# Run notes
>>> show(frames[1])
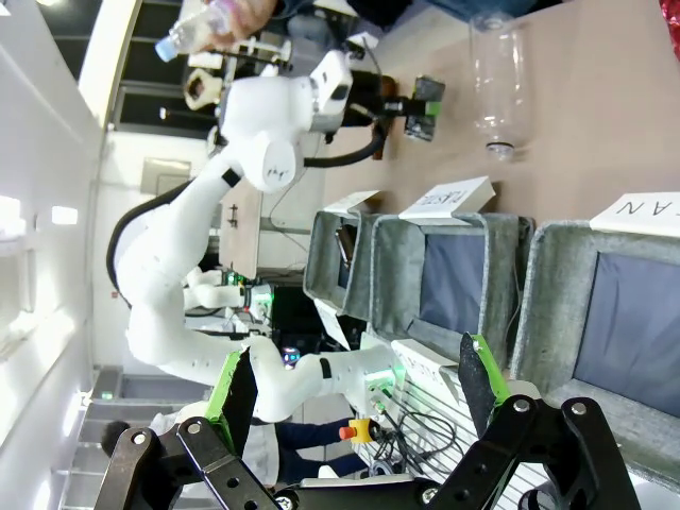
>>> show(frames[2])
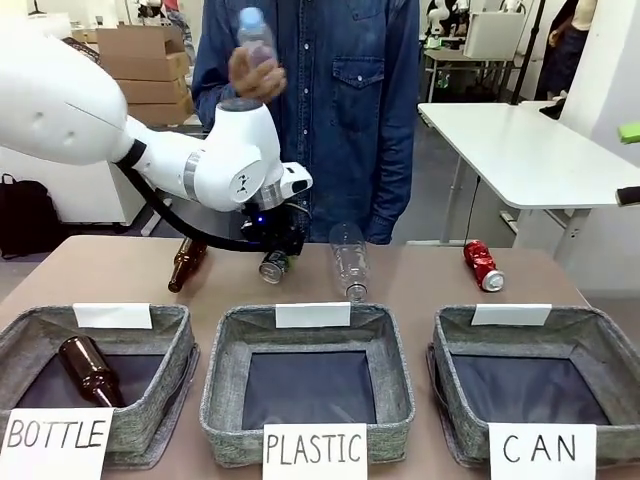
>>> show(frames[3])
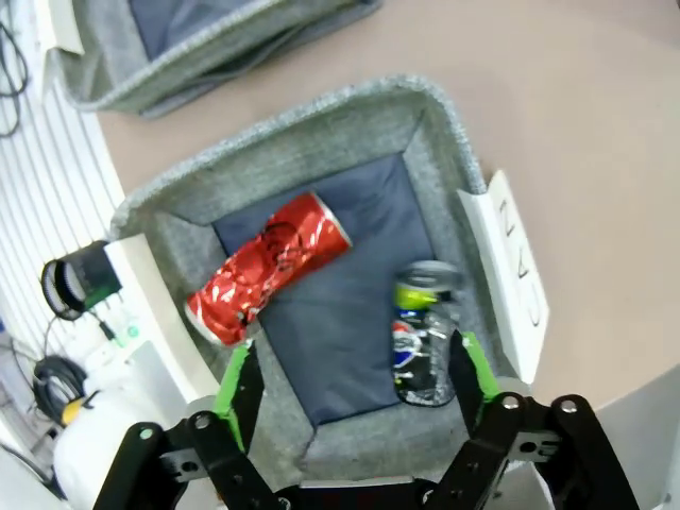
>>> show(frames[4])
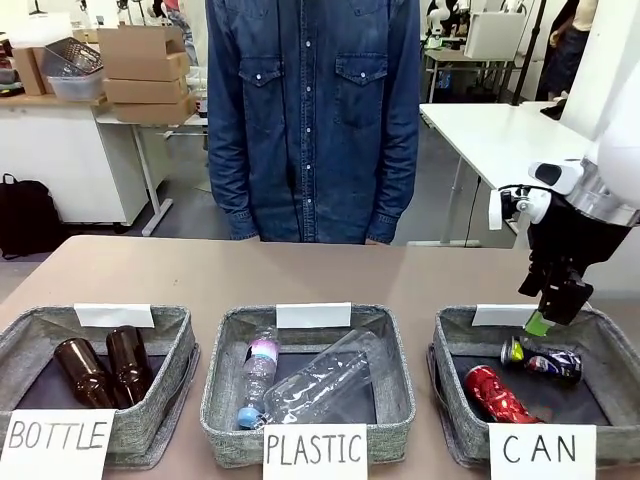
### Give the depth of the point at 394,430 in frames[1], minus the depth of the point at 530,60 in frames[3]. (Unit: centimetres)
59.8 cm

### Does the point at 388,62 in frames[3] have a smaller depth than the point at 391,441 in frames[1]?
yes

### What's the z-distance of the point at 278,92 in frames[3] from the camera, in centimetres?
29.0 cm

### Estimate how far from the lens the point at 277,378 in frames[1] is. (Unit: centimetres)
76.6 cm

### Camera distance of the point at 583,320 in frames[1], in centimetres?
34.9 cm

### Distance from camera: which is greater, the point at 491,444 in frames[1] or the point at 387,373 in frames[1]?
the point at 387,373 in frames[1]

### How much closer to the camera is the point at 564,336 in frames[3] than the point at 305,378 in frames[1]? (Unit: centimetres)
49.3 cm

